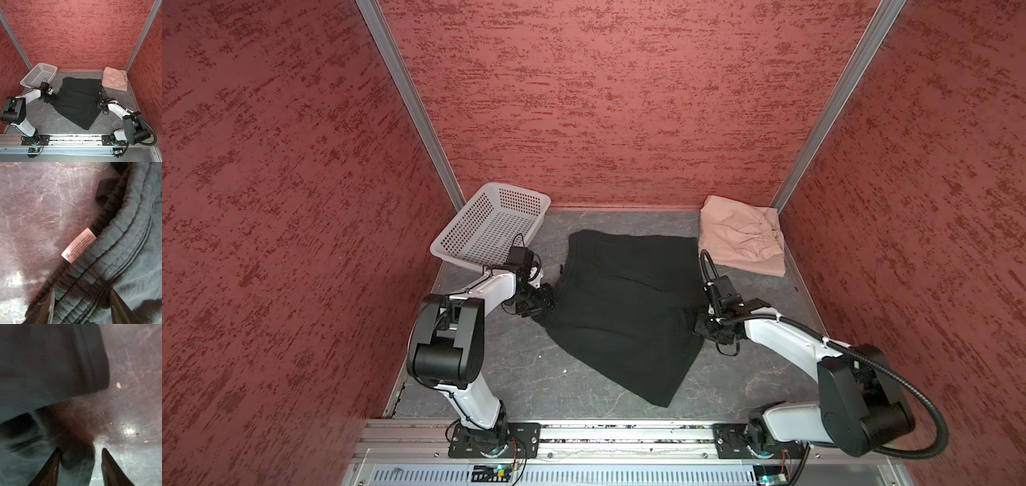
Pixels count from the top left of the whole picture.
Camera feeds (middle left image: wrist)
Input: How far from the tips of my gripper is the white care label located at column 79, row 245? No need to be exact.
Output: 0.05 m
